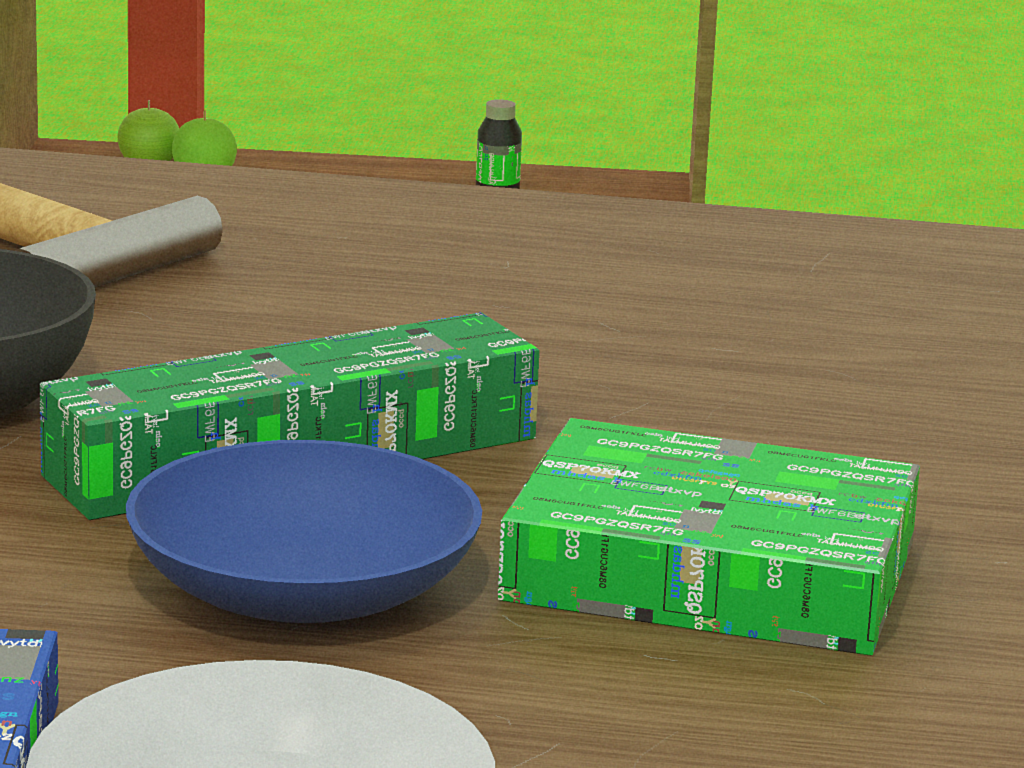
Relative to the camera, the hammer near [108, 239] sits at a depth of 141.3 centimetres.
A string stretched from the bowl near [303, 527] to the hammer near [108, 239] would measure 29.0 centimetres.
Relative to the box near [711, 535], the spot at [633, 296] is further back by 32.9 centimetres.
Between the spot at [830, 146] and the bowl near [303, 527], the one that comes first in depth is the bowl near [303, 527].
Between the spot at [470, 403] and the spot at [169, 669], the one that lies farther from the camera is the spot at [470, 403].
